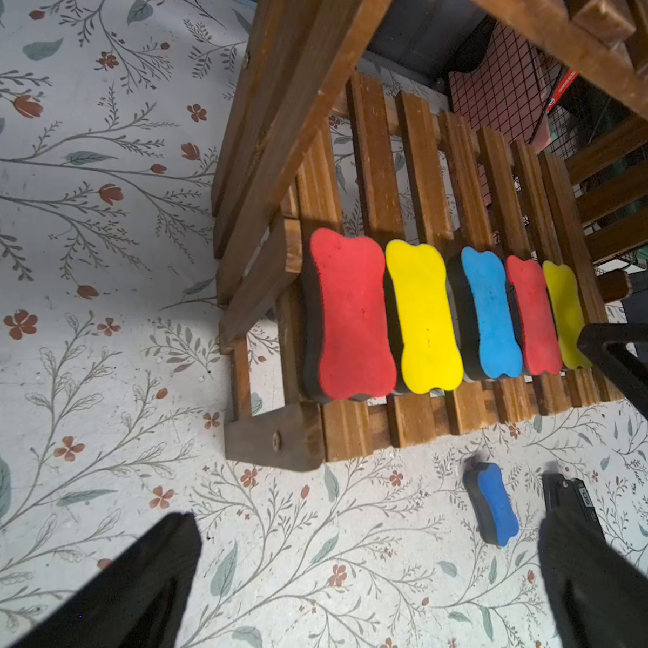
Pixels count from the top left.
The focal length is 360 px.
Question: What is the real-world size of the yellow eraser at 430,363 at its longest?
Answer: Approximately 67 mm.

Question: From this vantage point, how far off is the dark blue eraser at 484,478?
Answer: Approximately 355 mm.

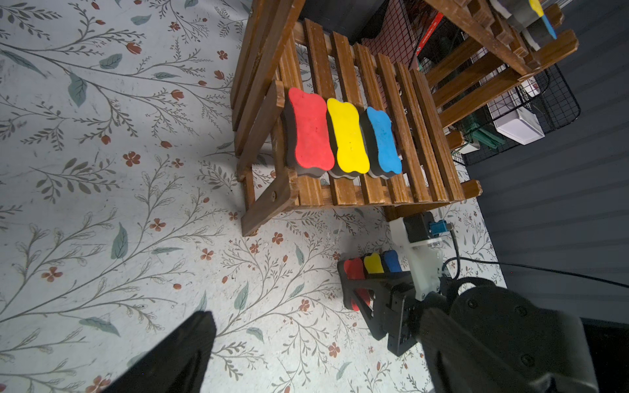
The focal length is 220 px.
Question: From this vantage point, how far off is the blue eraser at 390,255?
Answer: Approximately 384 mm.

